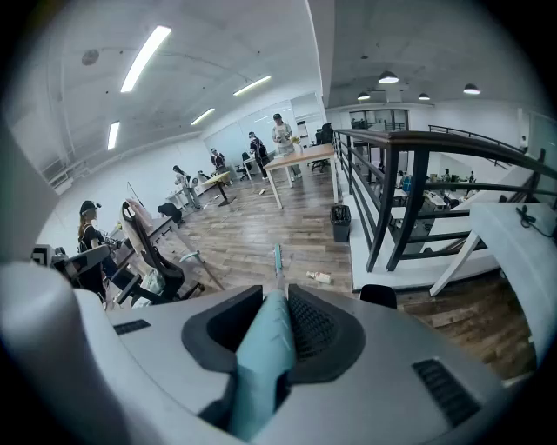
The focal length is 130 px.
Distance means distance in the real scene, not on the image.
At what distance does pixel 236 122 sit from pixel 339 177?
4.772 m

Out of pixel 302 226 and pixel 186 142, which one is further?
pixel 186 142

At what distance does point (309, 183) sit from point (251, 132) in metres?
2.592

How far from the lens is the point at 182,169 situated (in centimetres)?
478.9

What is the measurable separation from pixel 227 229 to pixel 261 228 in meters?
0.701

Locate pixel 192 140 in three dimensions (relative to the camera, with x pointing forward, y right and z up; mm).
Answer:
(5047, -4015, 3869)

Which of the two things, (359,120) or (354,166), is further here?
(359,120)

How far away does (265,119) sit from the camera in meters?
4.186

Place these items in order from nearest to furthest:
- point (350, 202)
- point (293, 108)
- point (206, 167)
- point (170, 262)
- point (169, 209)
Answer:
point (170, 262) < point (350, 202) < point (169, 209) < point (293, 108) < point (206, 167)

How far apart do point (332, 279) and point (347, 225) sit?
20.02 inches

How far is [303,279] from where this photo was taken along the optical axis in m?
1.107

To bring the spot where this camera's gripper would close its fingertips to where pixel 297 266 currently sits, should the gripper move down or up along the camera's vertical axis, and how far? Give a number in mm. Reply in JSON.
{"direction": "down", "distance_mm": 389}

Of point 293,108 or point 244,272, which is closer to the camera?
point 244,272

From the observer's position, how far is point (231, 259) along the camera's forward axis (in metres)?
1.594

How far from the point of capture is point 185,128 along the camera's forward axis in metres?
4.308

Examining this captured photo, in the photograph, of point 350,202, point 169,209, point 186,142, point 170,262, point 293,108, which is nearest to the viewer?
point 170,262

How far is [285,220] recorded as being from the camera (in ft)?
6.386

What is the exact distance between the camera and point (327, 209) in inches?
72.72

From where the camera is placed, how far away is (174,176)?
177.70 inches

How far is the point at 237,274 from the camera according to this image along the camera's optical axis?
4.495 ft

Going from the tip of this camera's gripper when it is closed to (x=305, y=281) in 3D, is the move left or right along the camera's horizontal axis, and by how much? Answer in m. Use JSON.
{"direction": "right", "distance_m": 0.260}

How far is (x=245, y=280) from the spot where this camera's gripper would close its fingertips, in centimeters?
132.8

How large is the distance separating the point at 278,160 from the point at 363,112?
6845 millimetres

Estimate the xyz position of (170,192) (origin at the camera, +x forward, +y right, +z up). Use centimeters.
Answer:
(439.6, -432.2, 117.0)

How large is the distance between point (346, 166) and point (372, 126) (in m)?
6.267

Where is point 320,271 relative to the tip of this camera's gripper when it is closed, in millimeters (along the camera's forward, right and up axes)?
(1008, 401, -403)

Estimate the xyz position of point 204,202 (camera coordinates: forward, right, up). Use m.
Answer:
(4.407, -2.621, 0.703)
